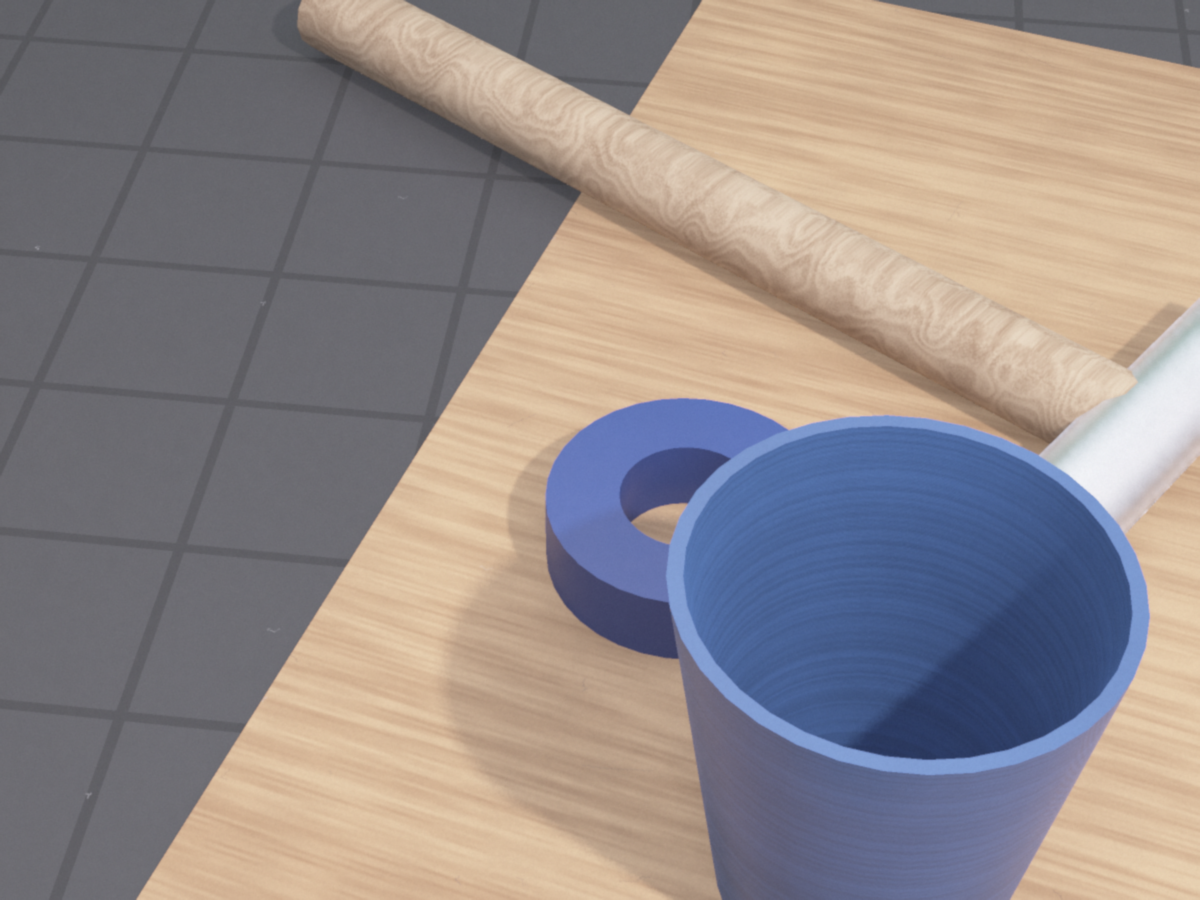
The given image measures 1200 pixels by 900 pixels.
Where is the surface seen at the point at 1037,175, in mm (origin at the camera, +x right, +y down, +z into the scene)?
(125, -79, 605)

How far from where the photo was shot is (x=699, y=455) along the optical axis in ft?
1.63

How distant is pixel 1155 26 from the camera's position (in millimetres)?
661

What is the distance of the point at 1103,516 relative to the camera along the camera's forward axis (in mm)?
385

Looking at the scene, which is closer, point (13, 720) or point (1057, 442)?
point (13, 720)

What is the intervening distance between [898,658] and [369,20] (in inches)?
10.97

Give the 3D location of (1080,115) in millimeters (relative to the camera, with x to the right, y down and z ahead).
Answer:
(142, -99, 626)

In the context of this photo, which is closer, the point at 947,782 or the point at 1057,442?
the point at 947,782

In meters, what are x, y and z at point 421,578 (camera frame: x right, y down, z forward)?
(-0.042, 0.030, 0.492)

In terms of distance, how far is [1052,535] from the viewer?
0.40 m

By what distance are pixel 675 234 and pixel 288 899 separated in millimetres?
220

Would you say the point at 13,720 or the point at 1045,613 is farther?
the point at 13,720

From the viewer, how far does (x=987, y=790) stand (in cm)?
35.1

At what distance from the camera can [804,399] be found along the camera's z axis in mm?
537

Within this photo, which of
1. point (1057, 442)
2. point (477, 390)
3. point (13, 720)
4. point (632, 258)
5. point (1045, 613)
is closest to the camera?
point (1045, 613)

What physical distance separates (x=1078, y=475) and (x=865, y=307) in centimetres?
7.9

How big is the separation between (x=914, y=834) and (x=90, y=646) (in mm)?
206

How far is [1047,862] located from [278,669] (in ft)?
0.56

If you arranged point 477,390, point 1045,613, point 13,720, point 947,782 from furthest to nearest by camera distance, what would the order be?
point 477,390 → point 13,720 → point 1045,613 → point 947,782

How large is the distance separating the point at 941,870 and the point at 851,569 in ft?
0.23

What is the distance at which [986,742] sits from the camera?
16.96 inches

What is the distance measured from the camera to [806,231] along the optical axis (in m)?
0.55

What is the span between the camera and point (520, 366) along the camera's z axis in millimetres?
544
